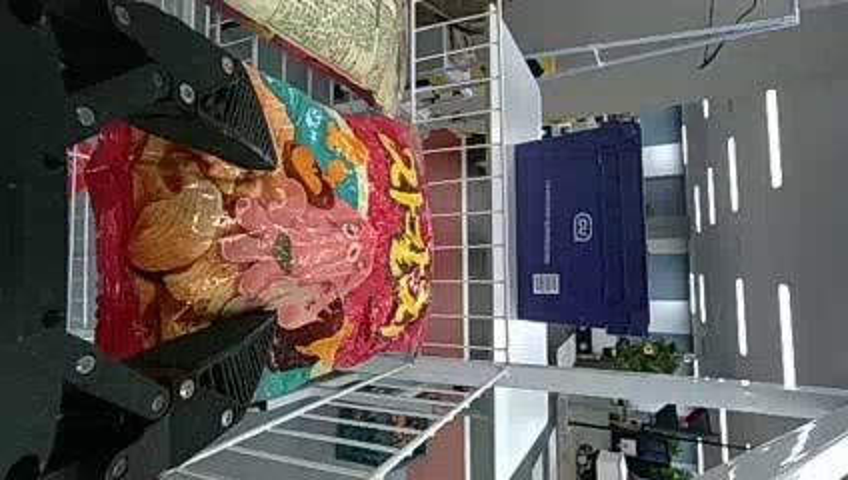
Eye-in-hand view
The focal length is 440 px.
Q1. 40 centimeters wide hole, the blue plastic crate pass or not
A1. Yes.

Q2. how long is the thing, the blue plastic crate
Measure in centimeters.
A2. 49.7 centimeters.

